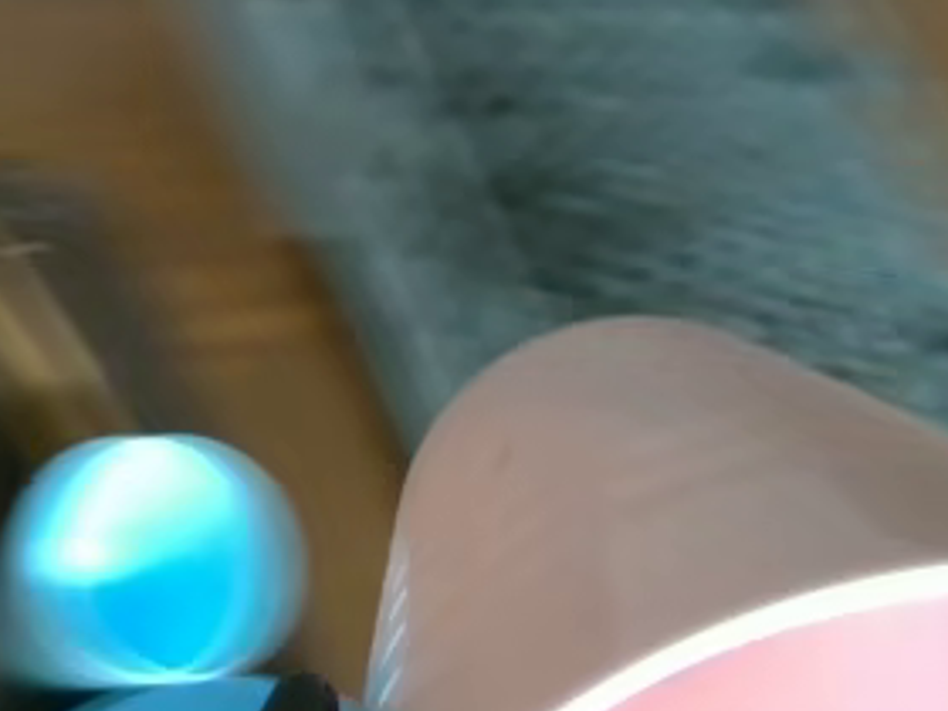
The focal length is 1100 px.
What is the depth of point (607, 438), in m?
0.09
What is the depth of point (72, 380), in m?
0.43
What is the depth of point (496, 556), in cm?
8.1
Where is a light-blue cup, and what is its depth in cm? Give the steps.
Pixel: (140, 587)
Edges: (134, 439), (151, 683)
Span in pixels = √((151 - 134)² + (683 - 439)²) = 245 px
True span ≈ 7.5 cm
Distance = focal length × true span / span in pixels = 1100 × 7.5 / 245 = 33.7 cm
